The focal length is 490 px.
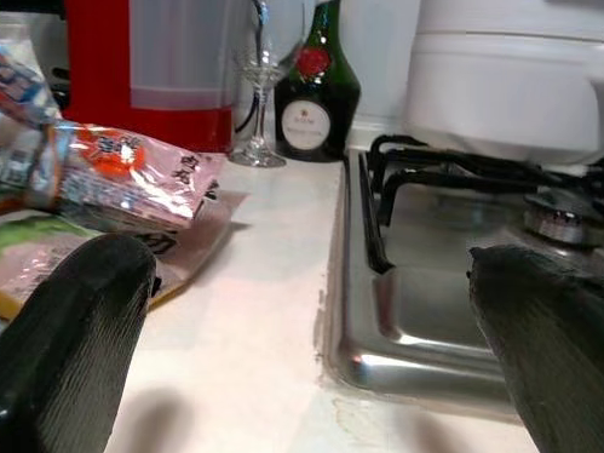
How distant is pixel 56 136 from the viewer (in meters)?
0.197

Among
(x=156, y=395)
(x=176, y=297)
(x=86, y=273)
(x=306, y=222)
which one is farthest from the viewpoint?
(x=306, y=222)

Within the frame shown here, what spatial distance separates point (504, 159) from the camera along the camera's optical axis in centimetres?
42.4

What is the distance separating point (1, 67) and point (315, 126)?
0.398m

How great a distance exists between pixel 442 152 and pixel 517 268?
1.299ft

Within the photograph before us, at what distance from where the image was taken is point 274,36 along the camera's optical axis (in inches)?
21.70

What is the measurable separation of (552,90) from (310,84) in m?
0.238

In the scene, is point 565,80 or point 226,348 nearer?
point 226,348

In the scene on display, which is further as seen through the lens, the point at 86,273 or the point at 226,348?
the point at 226,348

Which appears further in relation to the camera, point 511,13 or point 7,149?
point 511,13

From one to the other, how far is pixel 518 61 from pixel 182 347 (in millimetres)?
347

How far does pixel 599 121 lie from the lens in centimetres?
40.7

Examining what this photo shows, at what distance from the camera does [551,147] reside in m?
0.408

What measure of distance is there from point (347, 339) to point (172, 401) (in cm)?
6.5

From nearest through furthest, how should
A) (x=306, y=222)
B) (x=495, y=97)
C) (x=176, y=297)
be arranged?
(x=176, y=297)
(x=306, y=222)
(x=495, y=97)

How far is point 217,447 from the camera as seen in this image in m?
0.139

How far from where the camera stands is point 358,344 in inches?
6.93

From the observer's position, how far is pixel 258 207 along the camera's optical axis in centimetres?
37.0

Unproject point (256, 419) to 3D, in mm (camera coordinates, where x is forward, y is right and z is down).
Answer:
(151, -14, 59)

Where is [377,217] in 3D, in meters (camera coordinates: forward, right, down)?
(0.329, 0.049, -0.006)

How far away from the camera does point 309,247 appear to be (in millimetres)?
296

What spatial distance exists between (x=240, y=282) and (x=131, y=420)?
0.103 m

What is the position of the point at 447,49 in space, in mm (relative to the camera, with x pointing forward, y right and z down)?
(426, 124, -152)
